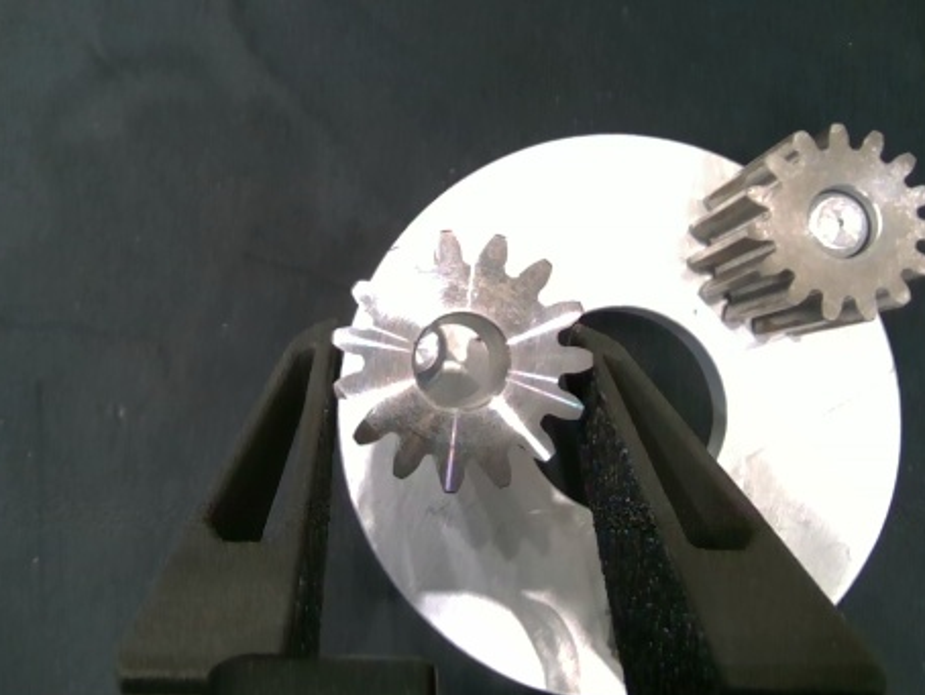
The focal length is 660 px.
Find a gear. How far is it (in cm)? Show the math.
Pixel: (811, 231)
Edge pixels: (792, 138), (832, 327)
Size in pixels = √((832 − 792)² + (327 − 138)²) = 193 px
True size ≈ 4.1 cm
Depth = focal length × true size ÷ size in pixels = 660 × 4.1 ÷ 193 = 14.0 cm
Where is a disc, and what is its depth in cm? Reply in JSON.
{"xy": [589, 200], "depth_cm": 16.7}
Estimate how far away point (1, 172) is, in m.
0.169
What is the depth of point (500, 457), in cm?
10.6
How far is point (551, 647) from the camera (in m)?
0.158
